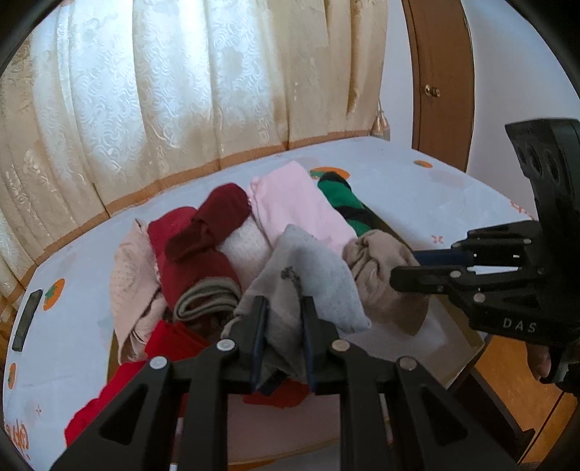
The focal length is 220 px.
Question: what depth is point 115,358 at
A. 11.7 inches
B. 24.2 inches
C. 5.6 inches
D. 2.7 inches
Answer: C

Question: So which is further, point 190,313 or point 267,72?
A. point 267,72
B. point 190,313
Answer: A

Question: From the camera, how far is point 272,411?
A. 10.5 inches
B. 5.1 inches
Answer: B

Question: Estimate how far from the lens point 414,386 is.
A. 2.1 inches
B. 1.0 inches
Answer: A

Question: Tell me the distance from the viewpoint to point 227,312.
A. 29.1 inches
B. 6.4 inches
C. 13.6 inches
Answer: B

